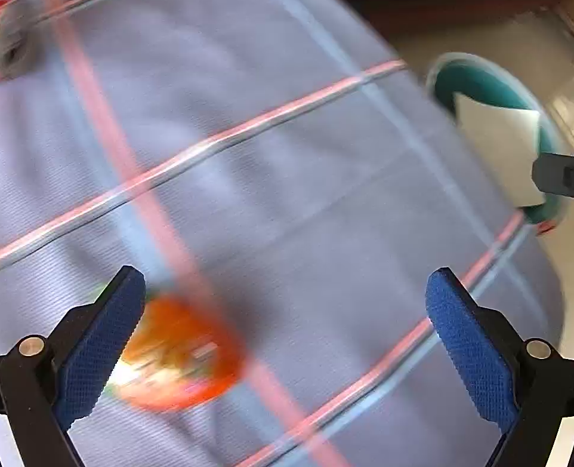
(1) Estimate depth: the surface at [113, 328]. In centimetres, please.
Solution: 9.1 centimetres
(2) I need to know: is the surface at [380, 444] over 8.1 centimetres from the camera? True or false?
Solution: true
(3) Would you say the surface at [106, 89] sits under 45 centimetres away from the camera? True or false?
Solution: true
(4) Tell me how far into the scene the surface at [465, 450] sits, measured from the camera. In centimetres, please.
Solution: 17.1 centimetres
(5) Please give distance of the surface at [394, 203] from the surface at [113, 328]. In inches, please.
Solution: 6.5 inches
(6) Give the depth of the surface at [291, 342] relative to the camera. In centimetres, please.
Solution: 17.1 centimetres
